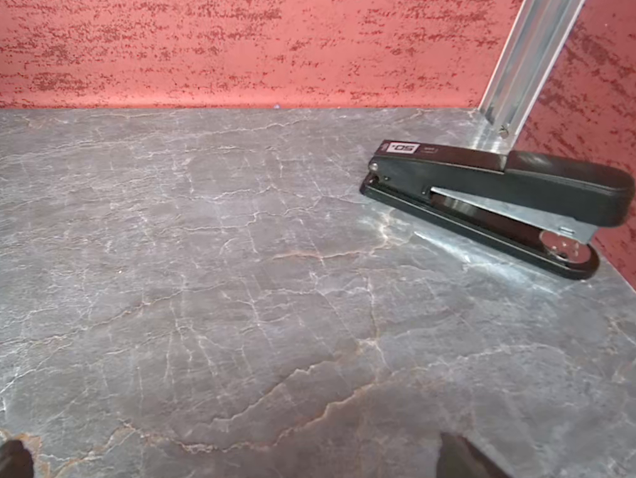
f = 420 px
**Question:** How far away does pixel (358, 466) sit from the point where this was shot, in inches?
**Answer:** 8.0 inches

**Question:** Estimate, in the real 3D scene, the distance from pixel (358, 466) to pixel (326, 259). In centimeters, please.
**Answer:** 11.9 centimeters

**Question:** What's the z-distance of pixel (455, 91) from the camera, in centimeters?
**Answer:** 49.2 centimeters

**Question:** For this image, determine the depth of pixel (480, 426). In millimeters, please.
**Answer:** 230 millimeters

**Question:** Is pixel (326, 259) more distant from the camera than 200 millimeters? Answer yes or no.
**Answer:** yes

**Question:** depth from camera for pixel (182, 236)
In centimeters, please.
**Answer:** 27.9 centimeters

